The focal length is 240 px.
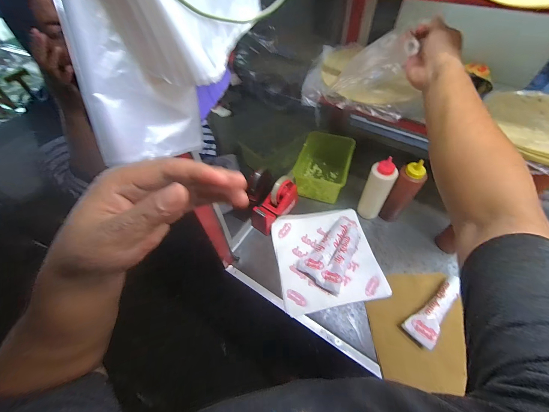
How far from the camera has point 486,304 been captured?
0.792ft

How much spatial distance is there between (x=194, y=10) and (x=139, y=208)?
17.2 centimetres

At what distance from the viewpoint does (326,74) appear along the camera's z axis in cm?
59.5

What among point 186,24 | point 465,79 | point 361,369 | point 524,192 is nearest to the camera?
point 186,24

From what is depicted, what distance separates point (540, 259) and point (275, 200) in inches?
20.06

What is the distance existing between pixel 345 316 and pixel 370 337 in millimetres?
64

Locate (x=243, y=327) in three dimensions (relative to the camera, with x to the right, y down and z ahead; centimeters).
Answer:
(-6.7, 25.8, 50.6)

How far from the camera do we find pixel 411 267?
0.606m

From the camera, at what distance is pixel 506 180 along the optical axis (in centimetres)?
29.1

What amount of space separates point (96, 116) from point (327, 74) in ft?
1.781

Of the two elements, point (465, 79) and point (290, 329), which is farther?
point (290, 329)

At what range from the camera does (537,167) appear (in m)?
0.411

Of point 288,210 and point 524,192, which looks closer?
point 524,192

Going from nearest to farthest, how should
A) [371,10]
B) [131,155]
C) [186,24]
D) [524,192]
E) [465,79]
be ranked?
[186,24] < [131,155] < [524,192] < [465,79] < [371,10]

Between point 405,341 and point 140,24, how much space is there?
26.48 inches

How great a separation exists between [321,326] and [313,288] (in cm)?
8.4

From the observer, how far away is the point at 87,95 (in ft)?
0.644

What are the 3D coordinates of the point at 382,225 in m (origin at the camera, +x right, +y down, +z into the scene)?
(0.315, 0.056, 0.692)

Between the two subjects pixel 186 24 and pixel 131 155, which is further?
pixel 131 155

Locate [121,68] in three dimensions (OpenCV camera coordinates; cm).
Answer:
(-13.1, -11.8, 20.3)

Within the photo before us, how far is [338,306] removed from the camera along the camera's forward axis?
0.562 metres

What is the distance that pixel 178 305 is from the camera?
471 millimetres

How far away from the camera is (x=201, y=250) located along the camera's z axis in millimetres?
541
